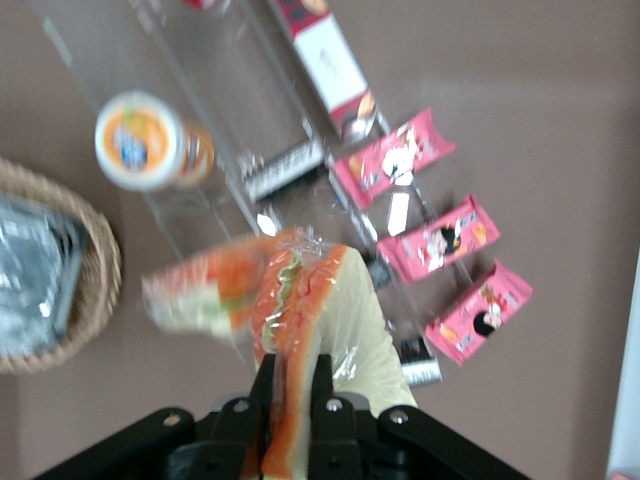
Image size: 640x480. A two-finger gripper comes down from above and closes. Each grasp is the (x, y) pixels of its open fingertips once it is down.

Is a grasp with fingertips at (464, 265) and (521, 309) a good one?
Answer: Yes

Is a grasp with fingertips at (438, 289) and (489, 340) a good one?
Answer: Yes

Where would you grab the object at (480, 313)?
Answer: [[449, 278], [503, 327]]

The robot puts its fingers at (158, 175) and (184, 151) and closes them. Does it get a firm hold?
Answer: No

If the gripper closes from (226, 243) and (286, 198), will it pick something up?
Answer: No

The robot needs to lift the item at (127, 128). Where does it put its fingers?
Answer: [[136, 197], [207, 127]]

